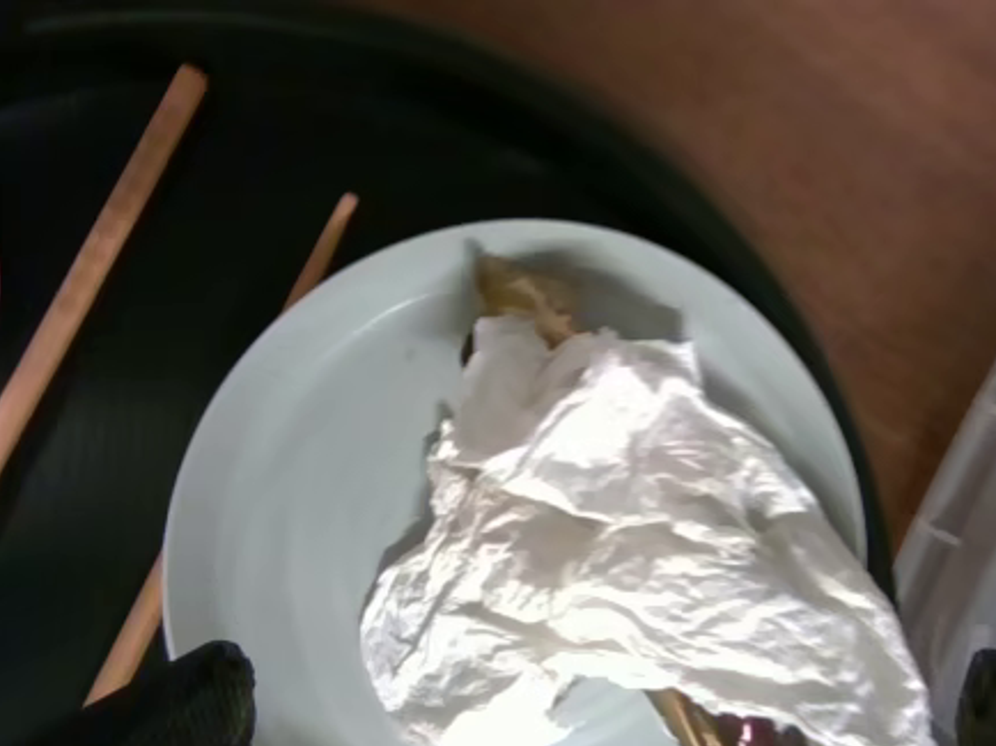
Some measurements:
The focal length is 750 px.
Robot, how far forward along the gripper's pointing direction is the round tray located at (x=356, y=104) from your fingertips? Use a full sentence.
The approach-axis offset between the TCP and the round tray located at (x=356, y=104) is 0.160 metres.
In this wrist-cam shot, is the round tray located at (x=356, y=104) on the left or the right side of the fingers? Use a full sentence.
The side of the gripper that the round tray located at (x=356, y=104) is on is the left.
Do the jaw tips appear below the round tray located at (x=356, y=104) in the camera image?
Yes.
